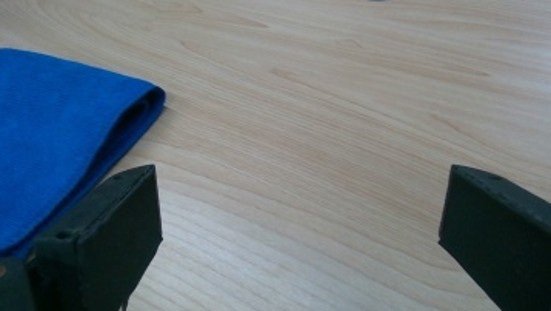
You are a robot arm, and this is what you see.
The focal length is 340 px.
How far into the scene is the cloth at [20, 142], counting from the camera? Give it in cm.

19.8 cm

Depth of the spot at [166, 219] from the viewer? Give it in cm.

17.7 cm

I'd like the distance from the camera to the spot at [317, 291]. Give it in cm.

14.9 cm

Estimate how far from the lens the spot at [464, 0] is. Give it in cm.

30.2 cm

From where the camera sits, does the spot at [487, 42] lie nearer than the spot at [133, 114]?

nope

